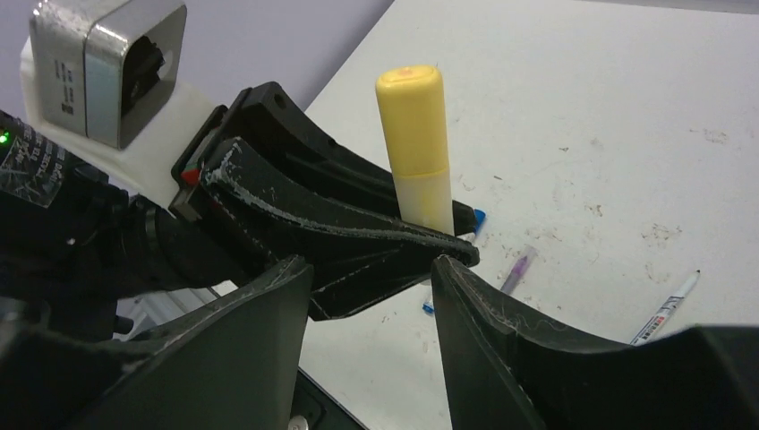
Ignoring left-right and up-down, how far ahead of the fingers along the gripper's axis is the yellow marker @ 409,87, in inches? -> 1.3 in
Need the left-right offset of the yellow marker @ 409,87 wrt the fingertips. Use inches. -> right 0.6 in
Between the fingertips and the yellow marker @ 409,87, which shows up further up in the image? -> the yellow marker @ 409,87
